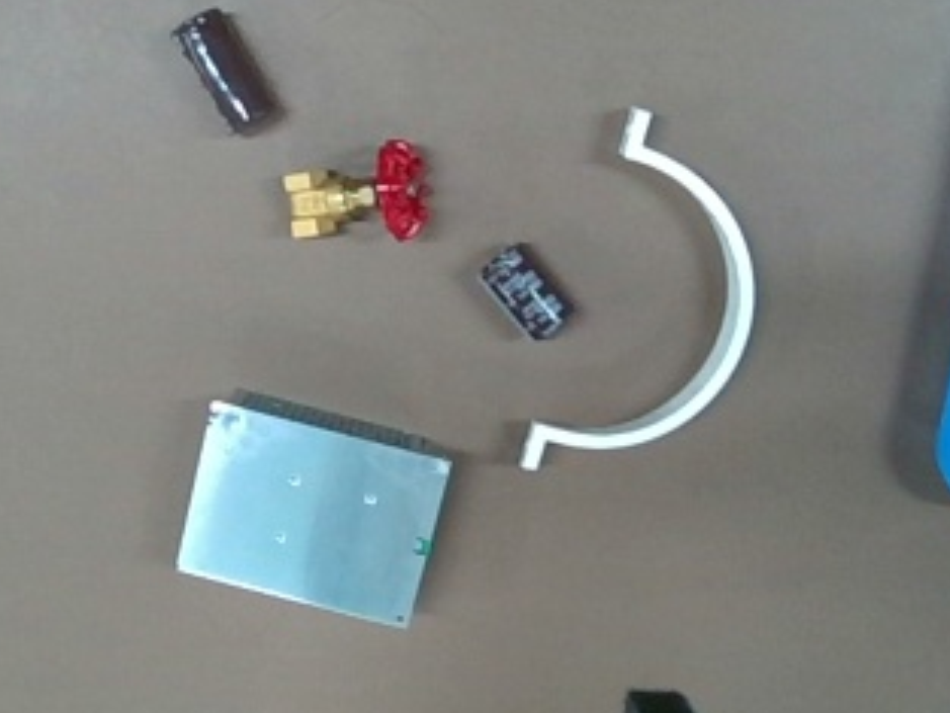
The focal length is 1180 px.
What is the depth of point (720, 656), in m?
0.66
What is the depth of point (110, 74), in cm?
63.5
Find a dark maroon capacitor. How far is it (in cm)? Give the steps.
Pixel: (207, 37)
Opposite edges: (194, 16), (259, 122)
Span in the image = √((259 - 194)² + (122 - 16)²) = 124 px
Physical span ≈ 6.3 cm
Distance from the camera = focal length · physical span / span in the image = 1180 · 6.3 / 124 = 60.0 cm
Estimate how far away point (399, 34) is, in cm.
62.1
